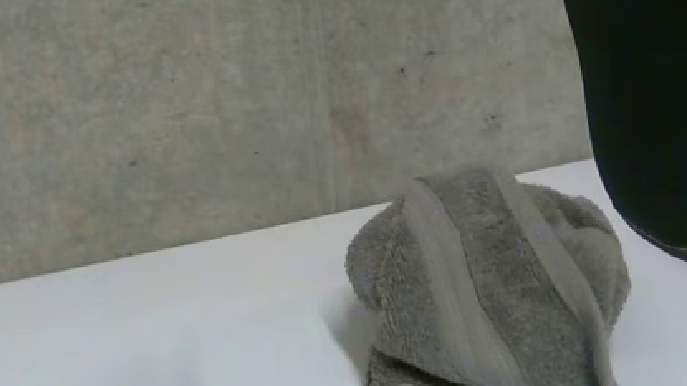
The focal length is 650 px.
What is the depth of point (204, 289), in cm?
60.8
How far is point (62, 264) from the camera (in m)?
0.681
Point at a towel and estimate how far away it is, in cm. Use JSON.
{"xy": [490, 277], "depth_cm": 40.6}
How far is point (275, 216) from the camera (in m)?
0.738
